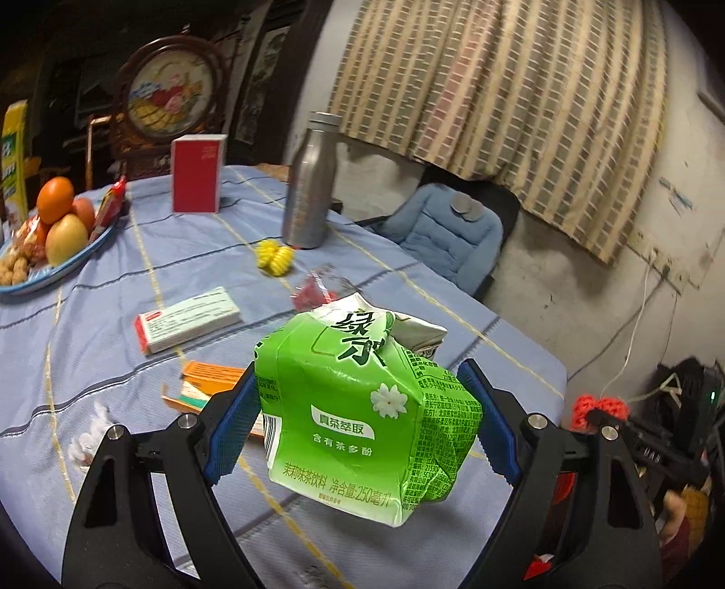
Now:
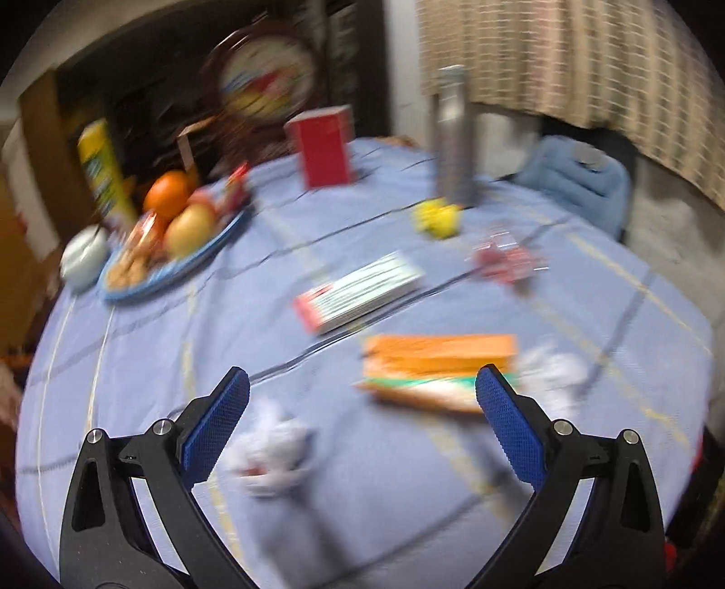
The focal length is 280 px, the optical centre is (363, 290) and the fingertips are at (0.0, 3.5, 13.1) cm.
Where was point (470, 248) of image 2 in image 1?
[295, 289]
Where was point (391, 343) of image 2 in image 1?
[200, 369]
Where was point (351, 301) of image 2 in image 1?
[176, 327]
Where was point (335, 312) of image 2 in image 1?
[162, 336]
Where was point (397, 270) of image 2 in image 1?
[217, 304]
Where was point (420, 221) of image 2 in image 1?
[259, 257]
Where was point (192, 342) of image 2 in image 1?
[53, 348]
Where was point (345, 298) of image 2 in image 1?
[171, 324]
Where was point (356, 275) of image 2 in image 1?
[185, 304]
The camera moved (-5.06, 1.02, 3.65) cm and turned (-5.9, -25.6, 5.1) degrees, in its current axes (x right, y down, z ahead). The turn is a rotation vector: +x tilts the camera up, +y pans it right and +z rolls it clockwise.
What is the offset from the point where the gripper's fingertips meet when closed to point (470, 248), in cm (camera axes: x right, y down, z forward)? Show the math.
In image 1: (295, 289)
Lens distortion: too large to triangulate
Depth by eye ≈ 30.7 cm
Right of the camera ≈ 12.5 cm
Down from the camera ≈ -4.8 cm
Offset = (right, down, depth) − fingertips = (12.5, -4.8, 30.7) − (0.0, 3.5, 13.1) = (12.5, -8.3, 17.6) cm
Would the fingertips close on that exact spot? no
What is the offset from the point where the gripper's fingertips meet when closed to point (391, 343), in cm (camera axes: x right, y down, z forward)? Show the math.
In image 1: (200, 369)
Lens distortion: too large to triangulate
Depth by eye ≈ 20.1 cm
Right of the camera = (x − centre x) × depth ÷ focal length = (391 − 363) × 20.1 ÷ 280 = 2.0 cm
Down from the camera = (y − centre y) × depth ÷ focal length = (343 − 290) × 20.1 ÷ 280 = 3.8 cm
Offset = (right, down, depth) − fingertips = (2.0, 3.8, 20.1) − (0.0, 3.5, 13.1) = (2.0, 0.3, 7.0) cm
Would the fingertips close on that exact spot? no
